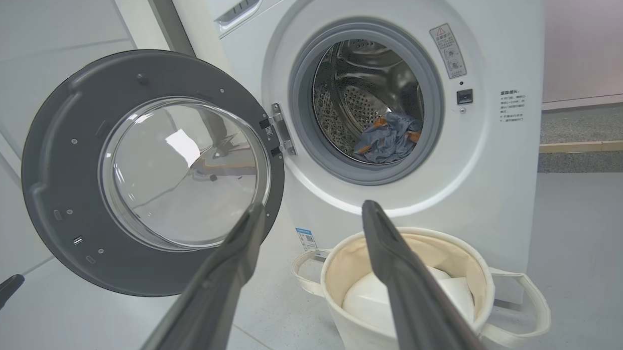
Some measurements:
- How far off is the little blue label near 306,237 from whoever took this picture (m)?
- Estimated at 0.810 meters.
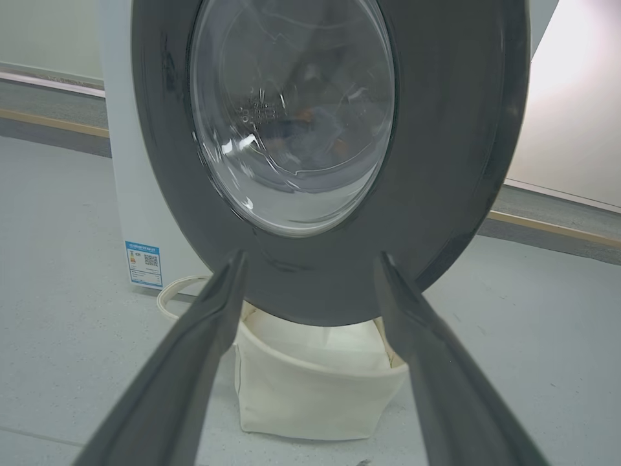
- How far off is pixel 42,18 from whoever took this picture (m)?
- Estimated at 1.093 meters.
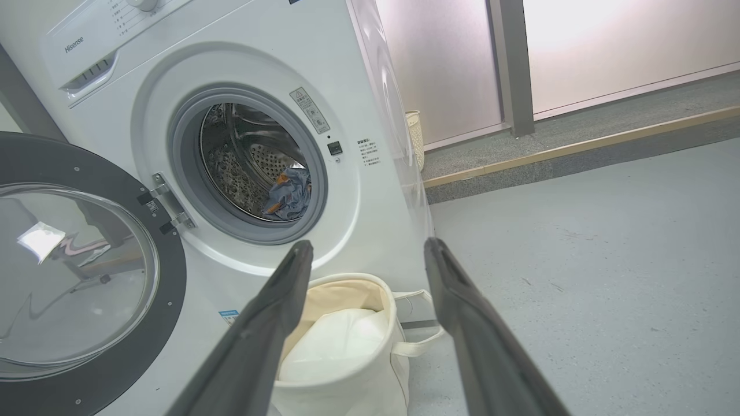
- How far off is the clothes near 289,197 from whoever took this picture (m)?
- Estimated at 0.709 meters.
